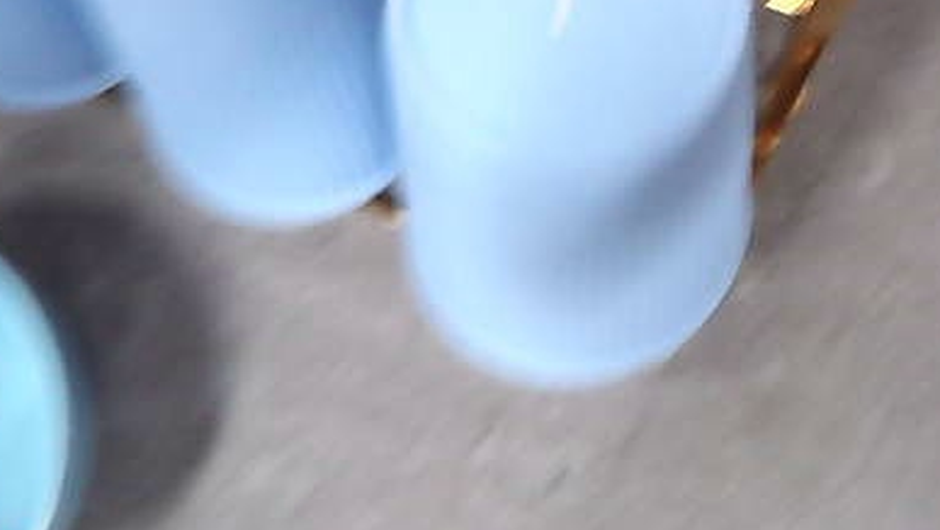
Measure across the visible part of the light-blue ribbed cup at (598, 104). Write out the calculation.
Physical span ~ 5.8 cm
Opposite edges: (395, 109), (752, 101)
Span in the image = sqrt((752 - 395)**2 + (109 - 101)**2) = 357 px
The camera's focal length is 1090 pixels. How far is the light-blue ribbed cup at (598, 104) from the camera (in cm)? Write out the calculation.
Distance from the camera = focal length * physical span / span in the image = 1090 * 5.8 / 357 = 17.7 cm
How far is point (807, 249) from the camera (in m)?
0.294
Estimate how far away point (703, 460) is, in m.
0.296
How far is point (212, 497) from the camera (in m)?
0.324
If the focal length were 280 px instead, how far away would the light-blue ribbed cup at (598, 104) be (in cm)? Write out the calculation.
Distance from the camera = focal length * physical span / span in the image = 280 * 5.8 / 357 = 4.5 cm
